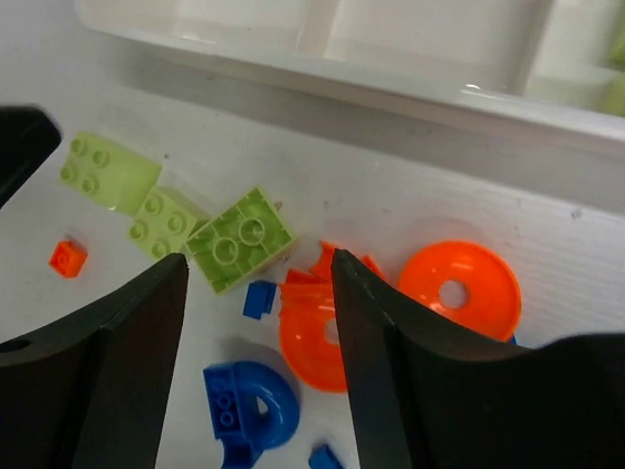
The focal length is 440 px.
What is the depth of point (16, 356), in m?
0.065
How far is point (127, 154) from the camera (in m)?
0.232
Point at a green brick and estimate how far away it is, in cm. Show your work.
Pixel: (240, 238)
Opposite edges: (201, 269), (276, 213)
Apparent size = √((276 - 201)² + (269 - 213)²) = 94 px
Actual size ≈ 4.5 cm
Depth = focal length × actual size / apparent size = 440 × 4.5 / 94 = 21.1 cm
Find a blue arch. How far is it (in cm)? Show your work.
Pixel: (250, 403)
Opposite edges: (211, 420), (300, 404)
Apparent size = √((300 - 211)² + (420 - 404)²) = 90 px
Actual size ≈ 4.2 cm
Depth = focal length × actual size / apparent size = 440 × 4.2 / 90 = 20.5 cm
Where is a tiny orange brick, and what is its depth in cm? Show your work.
Pixel: (68, 256)
Opposite edges: (60, 274), (76, 241)
Apparent size = √((76 - 60)² + (274 - 241)²) = 37 px
Actual size ≈ 2.1 cm
Depth = focal length × actual size / apparent size = 440 × 2.1 / 37 = 25.0 cm
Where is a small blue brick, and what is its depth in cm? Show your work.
Pixel: (259, 299)
Opposite edges: (254, 318), (264, 280)
Apparent size = √((264 - 254)² + (318 - 280)²) = 39 px
Actual size ≈ 1.8 cm
Depth = focal length × actual size / apparent size = 440 × 1.8 / 39 = 20.3 cm
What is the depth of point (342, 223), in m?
0.210
